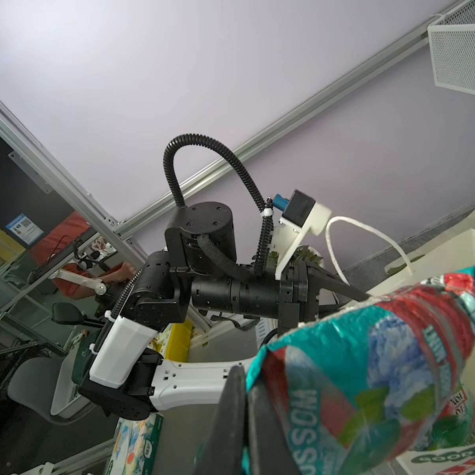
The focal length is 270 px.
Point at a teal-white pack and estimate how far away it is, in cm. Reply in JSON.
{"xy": [374, 362], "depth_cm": 9.2}
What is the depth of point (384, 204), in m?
0.645
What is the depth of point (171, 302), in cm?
30.5
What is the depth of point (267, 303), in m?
0.299
